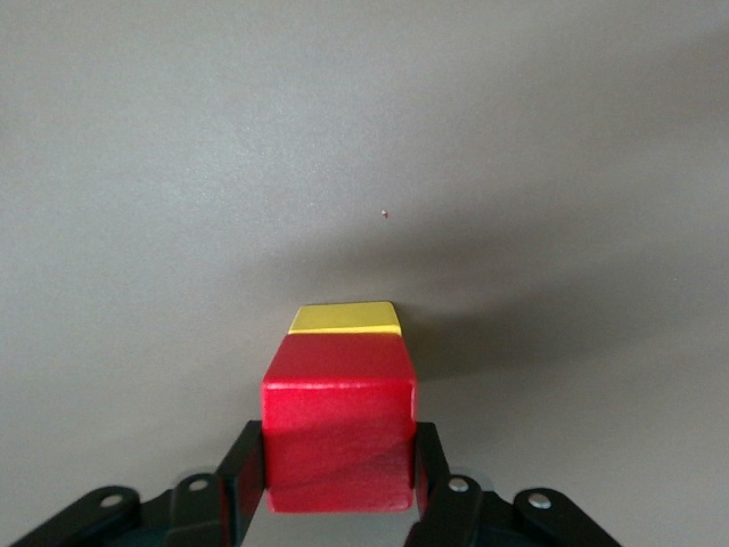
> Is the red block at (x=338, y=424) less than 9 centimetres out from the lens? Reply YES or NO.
NO
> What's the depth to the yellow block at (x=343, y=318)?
21.0 centimetres
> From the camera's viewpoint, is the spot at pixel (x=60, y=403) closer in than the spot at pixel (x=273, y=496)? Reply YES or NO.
NO
